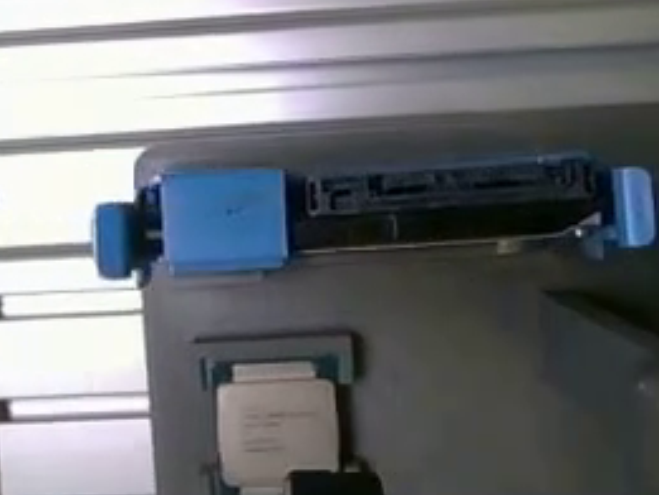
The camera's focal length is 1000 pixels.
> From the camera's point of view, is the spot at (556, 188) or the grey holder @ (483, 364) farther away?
The grey holder @ (483, 364)
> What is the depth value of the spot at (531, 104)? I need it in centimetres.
36.2 cm
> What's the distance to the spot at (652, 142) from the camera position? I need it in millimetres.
359 mm
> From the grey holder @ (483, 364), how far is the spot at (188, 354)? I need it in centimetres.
10.5 cm
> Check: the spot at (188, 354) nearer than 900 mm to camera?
Yes
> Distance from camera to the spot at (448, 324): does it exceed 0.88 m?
No
